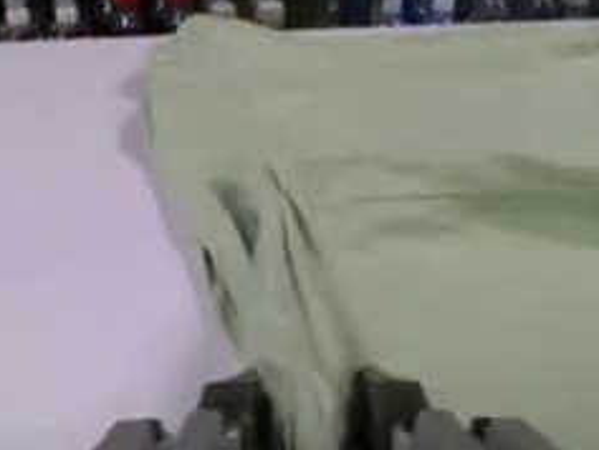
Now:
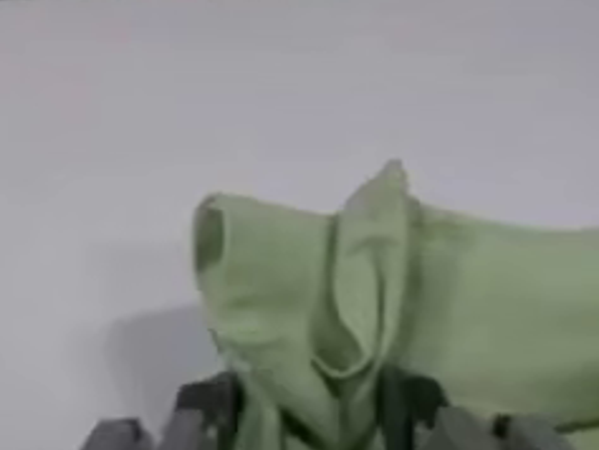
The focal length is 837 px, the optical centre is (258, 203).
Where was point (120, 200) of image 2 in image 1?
[136, 329]
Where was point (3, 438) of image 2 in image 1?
out of view
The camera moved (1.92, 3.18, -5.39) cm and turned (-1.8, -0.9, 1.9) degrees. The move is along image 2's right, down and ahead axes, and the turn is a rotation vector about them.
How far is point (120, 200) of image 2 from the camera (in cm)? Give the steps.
In image 1: (136, 329)
Lens distortion: small
Without the rotation = (136, 329) rotated by (1.8, 0.9, -1.9) degrees = (154, 306)
Shift in y = 306 − 200 = 106 px
Pixels from centre = 306 − 203 = 103 px
Depth = (focal length × move down − pixels from centre × move ahead) / shift = (837 × 3.18 − 103 × (-5.39)) / 106 = (2661.66 − (-555.17)) / 106 = 3216.83 / 106 = 30.3 cm
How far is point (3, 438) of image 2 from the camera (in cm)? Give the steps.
In image 1: out of view, so can't triangulate
Depth by eye ≈ 22.2 cm
